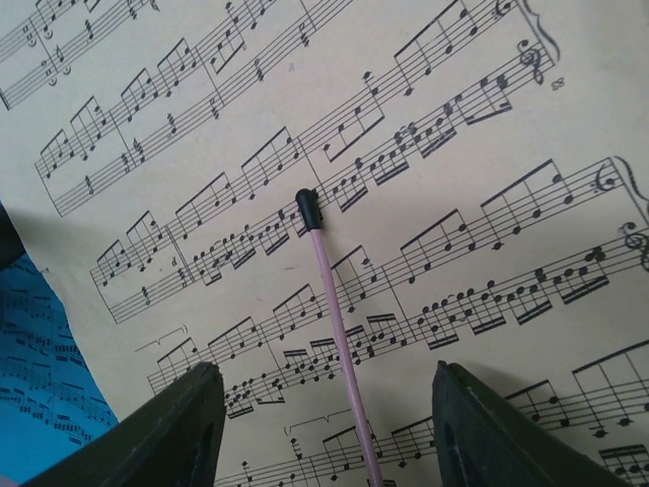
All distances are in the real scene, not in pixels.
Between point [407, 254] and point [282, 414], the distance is 3 inches.
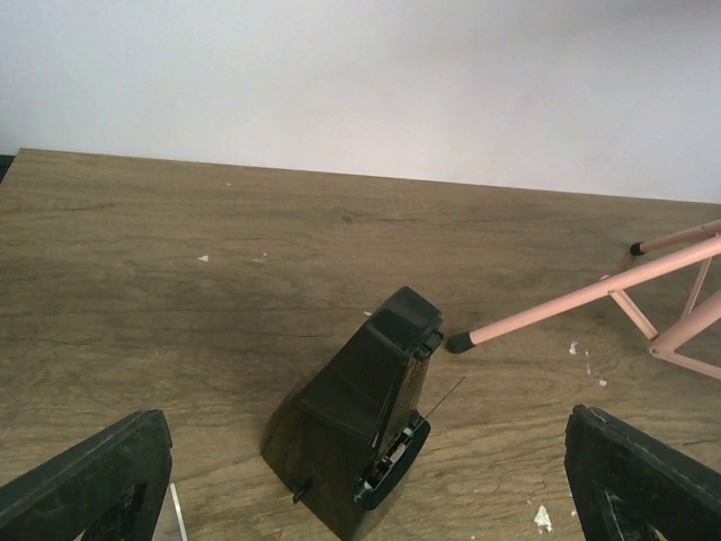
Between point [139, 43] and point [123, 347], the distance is 12 inches.
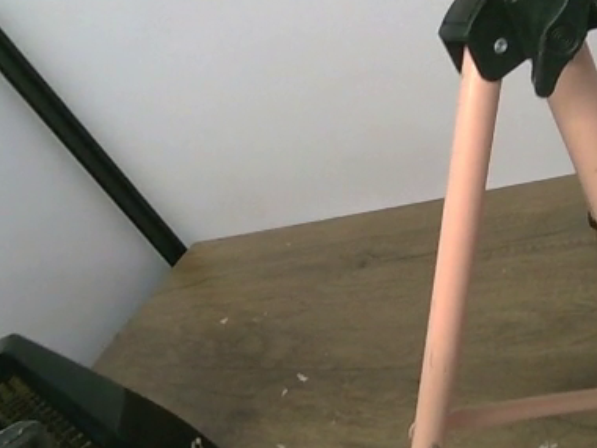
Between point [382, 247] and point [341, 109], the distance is 6 inches.
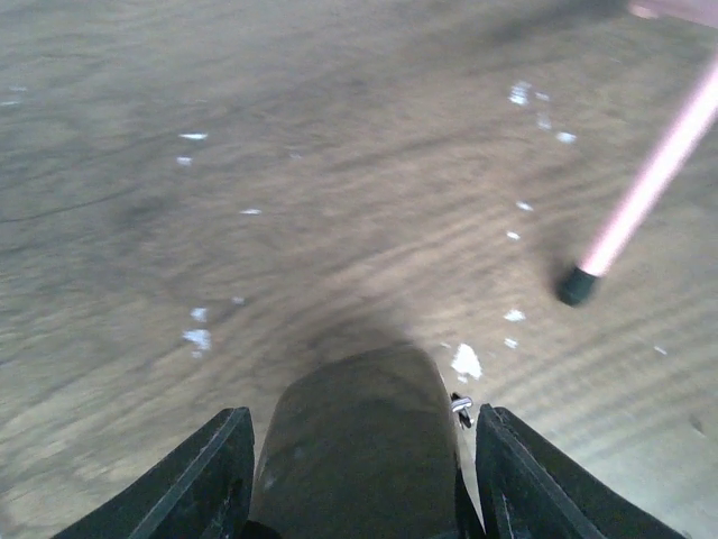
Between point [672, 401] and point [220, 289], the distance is 11 inches.
